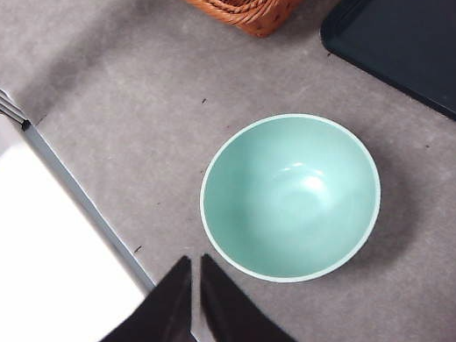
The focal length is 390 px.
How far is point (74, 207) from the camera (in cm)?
40.8
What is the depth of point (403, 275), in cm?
27.1
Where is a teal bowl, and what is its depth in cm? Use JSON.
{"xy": [289, 196], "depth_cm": 32.4}
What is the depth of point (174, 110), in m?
0.406
